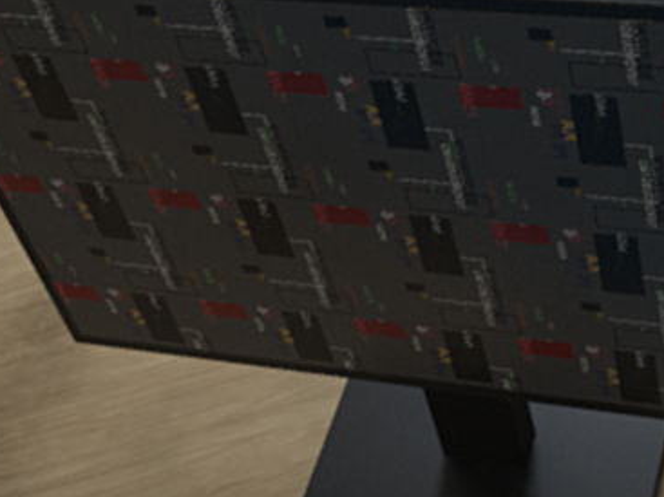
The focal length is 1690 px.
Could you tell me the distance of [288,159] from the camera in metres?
0.871

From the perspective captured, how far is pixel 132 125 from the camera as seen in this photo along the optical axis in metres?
0.890

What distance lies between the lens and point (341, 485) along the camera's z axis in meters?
1.079

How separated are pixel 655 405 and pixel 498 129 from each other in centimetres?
22.5

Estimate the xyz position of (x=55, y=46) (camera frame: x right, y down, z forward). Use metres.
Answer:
(-0.140, -0.103, 0.859)

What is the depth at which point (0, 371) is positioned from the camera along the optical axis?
1.221 metres

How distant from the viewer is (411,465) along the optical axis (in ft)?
3.530

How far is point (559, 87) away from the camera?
765 mm

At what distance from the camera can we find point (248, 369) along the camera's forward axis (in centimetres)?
117.0

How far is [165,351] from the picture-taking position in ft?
3.486

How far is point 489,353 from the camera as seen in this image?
95.1 cm

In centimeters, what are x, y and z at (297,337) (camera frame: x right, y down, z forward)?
(-2.0, 5.2, 100.1)

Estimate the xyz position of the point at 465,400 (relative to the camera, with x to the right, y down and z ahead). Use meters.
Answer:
(0.081, 0.091, 1.016)
